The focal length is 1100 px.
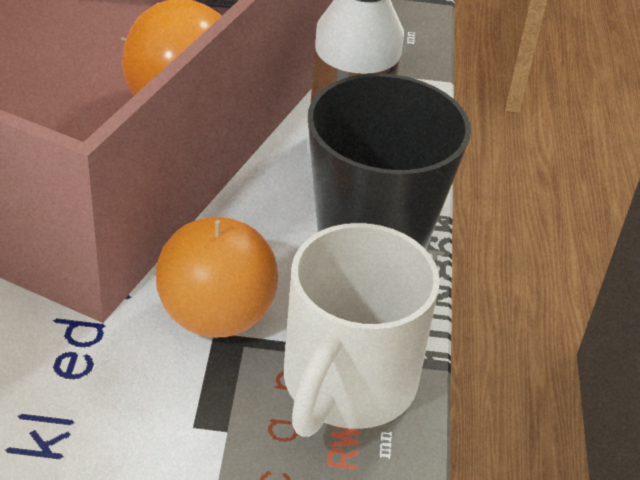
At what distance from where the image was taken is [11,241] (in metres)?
0.60

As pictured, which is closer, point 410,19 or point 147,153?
point 147,153

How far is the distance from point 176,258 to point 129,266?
0.167 feet

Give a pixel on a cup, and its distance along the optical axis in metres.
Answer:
[389, 140], 0.656 metres

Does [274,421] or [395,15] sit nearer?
[274,421]

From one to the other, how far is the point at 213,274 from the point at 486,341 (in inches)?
53.37

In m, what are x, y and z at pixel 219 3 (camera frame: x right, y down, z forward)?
(-0.077, -0.182, 0.844)

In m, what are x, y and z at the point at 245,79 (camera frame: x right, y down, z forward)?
(-0.046, -0.098, 0.672)

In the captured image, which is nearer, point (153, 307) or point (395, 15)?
point (153, 307)

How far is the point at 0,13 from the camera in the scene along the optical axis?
823 mm

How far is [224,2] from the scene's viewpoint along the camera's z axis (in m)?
0.84

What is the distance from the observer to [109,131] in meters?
0.54

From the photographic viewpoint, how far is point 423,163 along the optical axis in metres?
0.65

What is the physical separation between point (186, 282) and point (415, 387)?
133mm

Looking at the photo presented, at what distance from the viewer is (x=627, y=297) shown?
158.4 cm

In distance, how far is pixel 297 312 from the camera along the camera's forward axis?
1.770 ft

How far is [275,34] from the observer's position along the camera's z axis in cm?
69.0

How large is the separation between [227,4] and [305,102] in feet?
0.41
